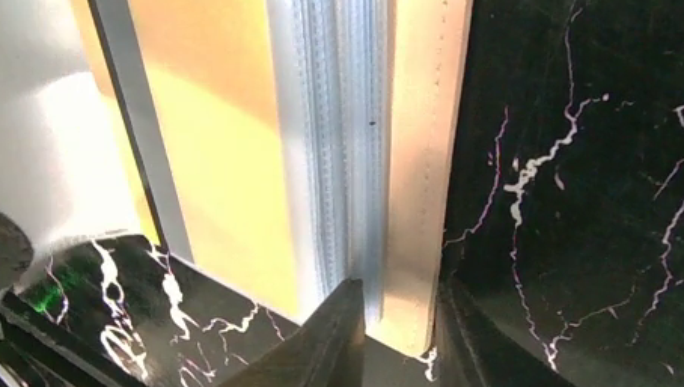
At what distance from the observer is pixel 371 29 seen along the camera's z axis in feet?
0.371

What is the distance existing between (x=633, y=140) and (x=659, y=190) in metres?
0.010

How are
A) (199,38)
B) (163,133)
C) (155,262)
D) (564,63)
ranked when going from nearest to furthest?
(564,63)
(199,38)
(163,133)
(155,262)

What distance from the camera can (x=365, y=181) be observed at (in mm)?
133

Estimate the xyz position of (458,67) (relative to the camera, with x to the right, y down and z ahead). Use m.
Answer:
(0.020, -0.022, 0.112)

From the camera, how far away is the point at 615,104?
0.101 meters

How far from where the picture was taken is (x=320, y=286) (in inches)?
5.82

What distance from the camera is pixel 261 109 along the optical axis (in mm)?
125

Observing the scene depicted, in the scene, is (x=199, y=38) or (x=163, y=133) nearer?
(x=199, y=38)

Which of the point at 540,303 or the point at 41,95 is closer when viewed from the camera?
the point at 540,303

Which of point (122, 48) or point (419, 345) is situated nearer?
point (122, 48)

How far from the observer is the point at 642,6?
9.0cm

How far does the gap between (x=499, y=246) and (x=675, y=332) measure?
0.123 feet

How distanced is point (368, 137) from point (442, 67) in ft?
0.070

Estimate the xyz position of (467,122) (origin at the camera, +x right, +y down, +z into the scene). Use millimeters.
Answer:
(24, -13, 120)

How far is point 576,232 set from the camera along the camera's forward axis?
0.390 ft

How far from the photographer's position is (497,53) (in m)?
0.108

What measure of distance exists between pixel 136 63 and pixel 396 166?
0.191ft

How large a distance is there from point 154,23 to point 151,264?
0.116 m

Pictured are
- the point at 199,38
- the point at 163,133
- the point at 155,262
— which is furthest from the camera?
the point at 155,262

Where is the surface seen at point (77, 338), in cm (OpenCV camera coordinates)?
(-12.3, 6.8, 31.7)

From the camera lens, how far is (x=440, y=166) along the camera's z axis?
127mm

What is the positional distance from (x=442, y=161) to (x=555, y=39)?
3.4 centimetres
